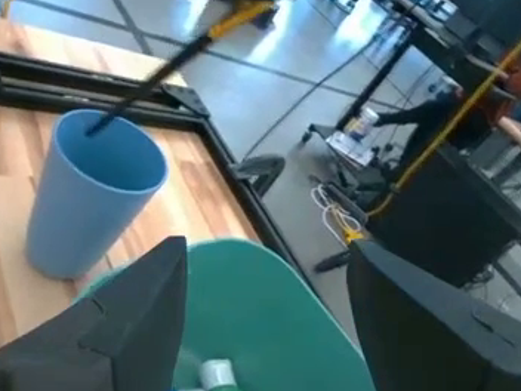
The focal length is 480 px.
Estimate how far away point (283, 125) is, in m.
2.984
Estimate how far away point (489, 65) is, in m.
2.139
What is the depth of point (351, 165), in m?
2.801
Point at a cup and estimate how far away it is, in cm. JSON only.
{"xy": [82, 215], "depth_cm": 33.2}
